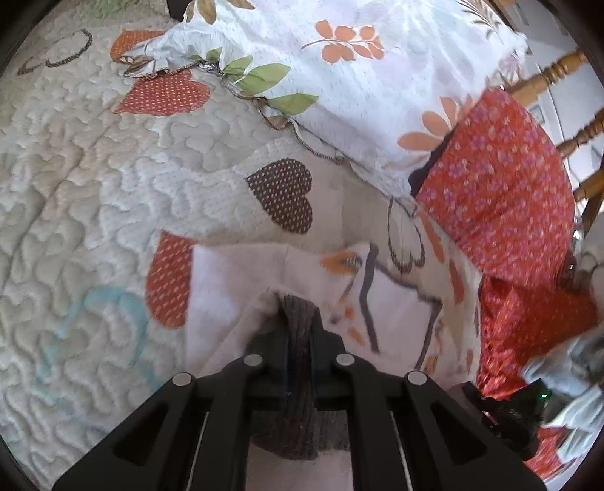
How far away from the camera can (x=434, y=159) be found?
1.120 feet

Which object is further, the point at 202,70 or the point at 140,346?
the point at 202,70

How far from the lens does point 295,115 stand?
217 millimetres

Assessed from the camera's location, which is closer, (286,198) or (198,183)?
(198,183)

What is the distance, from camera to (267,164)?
198 mm

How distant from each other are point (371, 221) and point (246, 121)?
17.4cm

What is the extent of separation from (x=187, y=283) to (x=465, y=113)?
0.370 m

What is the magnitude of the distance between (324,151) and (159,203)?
0.184m

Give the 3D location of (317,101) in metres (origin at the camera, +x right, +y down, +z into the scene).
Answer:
(0.019, -0.158, 0.204)

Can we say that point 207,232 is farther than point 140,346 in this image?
Yes

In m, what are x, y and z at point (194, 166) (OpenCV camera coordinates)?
(-0.080, -0.066, 0.155)

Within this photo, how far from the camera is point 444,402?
0.053m

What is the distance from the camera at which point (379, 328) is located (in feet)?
0.683

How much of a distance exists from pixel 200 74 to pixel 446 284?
1.530 feet

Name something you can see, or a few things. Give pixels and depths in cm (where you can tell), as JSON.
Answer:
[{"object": "grey ribbed cuff", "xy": [298, 340], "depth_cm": 11.4}, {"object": "floral pillow", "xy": [378, 76], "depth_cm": 18.3}, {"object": "red flowered cloth", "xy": [502, 181]}]

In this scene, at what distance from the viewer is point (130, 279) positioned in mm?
110

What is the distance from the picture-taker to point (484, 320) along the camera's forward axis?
1.498ft

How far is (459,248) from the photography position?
1.544 ft
